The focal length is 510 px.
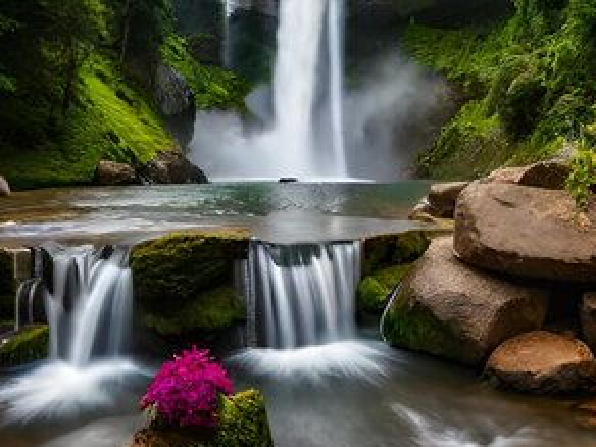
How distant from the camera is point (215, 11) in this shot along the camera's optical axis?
42.6 m

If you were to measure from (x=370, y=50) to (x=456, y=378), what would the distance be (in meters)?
34.9

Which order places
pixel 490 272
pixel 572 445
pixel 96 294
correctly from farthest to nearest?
pixel 96 294
pixel 490 272
pixel 572 445

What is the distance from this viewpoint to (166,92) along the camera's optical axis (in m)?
31.2

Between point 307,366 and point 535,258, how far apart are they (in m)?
2.44

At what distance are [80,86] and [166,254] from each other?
20.1 m

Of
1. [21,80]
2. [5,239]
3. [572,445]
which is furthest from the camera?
[21,80]

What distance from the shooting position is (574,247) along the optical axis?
14.2 feet

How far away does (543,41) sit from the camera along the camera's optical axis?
18375 mm

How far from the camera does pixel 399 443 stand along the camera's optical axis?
3851 mm

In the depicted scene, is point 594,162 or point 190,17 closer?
point 594,162

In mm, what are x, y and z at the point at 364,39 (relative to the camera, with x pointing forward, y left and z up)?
(36517, -4984, 13601)

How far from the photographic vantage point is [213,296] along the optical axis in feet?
18.9

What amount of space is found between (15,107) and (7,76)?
2.45 meters

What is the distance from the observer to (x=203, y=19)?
4332cm

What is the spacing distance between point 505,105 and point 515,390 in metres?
16.1

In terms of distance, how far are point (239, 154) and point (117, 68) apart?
10.5m

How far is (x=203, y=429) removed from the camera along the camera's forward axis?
3.12 metres

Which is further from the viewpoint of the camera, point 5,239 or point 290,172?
point 290,172

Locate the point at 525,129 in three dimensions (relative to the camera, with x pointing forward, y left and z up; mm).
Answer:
(17484, -8494, 3476)

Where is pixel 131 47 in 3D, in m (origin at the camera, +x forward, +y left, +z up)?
(29.81, 8.51, 9.65)

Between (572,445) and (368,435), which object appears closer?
(572,445)

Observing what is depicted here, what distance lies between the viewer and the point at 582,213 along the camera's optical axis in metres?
4.68
